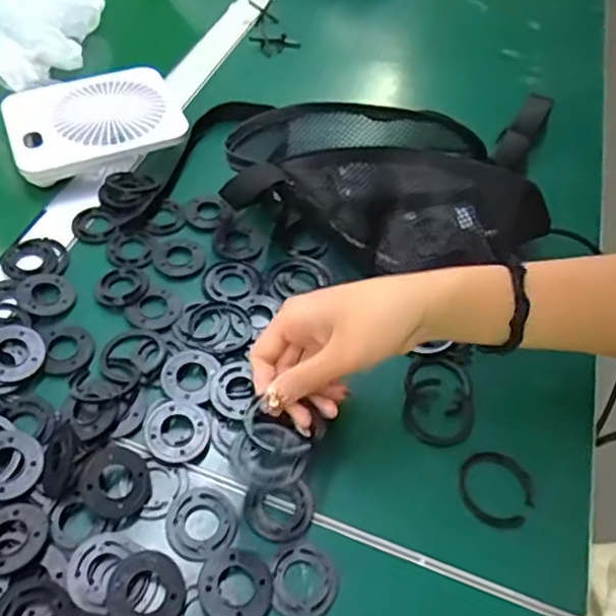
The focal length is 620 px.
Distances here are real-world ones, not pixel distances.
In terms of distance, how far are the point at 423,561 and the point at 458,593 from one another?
0.026 meters

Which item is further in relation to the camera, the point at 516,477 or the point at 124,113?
the point at 124,113

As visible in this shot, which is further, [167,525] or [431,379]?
[431,379]

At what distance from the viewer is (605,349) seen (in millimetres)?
441

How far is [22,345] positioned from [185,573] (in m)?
0.202

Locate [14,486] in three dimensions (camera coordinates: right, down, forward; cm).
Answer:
(-18.6, 11.3, 38.9)

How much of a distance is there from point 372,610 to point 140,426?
191 mm

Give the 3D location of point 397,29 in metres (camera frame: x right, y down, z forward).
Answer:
(0.126, -0.395, 0.880)

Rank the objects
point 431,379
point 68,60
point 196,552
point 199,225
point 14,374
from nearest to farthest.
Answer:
point 196,552, point 14,374, point 431,379, point 199,225, point 68,60

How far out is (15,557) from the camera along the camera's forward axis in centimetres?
35.7

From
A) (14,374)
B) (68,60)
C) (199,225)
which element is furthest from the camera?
(68,60)

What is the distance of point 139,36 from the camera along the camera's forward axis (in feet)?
4.494

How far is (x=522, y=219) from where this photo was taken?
0.551 m

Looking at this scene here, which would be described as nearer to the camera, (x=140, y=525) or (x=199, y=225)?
(x=140, y=525)

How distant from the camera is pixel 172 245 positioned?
1.776 feet

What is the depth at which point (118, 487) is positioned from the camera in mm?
414

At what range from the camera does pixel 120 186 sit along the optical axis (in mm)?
566

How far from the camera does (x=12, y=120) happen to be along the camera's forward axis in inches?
22.91

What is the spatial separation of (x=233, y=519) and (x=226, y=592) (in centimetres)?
4.6

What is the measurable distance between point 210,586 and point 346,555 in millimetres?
86

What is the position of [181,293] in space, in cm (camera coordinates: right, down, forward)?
(-10.4, -1.2, 50.4)

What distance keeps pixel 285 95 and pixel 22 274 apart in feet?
1.362

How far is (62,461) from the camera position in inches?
15.43
